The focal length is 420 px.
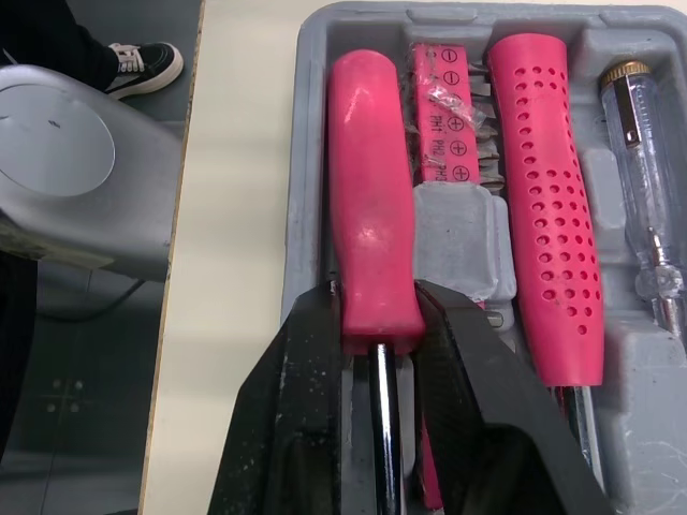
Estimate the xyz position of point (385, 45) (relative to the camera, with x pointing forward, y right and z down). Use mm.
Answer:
(129, 13, -67)

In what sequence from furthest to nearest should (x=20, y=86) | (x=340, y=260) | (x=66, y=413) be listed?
1. (x=66, y=413)
2. (x=20, y=86)
3. (x=340, y=260)

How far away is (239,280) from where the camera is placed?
0.125 meters

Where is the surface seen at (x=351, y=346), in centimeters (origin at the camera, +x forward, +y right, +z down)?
(9.1, 0.2, 1.8)

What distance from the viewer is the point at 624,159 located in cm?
12.2

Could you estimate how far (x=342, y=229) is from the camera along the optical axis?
0.321 ft

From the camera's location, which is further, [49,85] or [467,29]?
[49,85]

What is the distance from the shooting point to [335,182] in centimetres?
10.4

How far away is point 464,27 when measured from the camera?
122 mm

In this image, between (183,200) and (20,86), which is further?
(20,86)

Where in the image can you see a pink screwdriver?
(369,216)

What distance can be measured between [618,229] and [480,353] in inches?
3.10

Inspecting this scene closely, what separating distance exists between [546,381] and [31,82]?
252 mm

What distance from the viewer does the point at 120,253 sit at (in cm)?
23.1

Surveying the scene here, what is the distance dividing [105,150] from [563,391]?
9.11 inches

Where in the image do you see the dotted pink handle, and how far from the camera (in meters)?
(536, 216), 0.110 meters

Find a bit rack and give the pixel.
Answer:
(447, 97)

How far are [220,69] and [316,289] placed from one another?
0.323 ft

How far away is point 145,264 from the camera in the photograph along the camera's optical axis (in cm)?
24.7

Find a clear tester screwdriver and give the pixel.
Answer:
(644, 161)

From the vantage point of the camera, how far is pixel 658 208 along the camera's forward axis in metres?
0.117
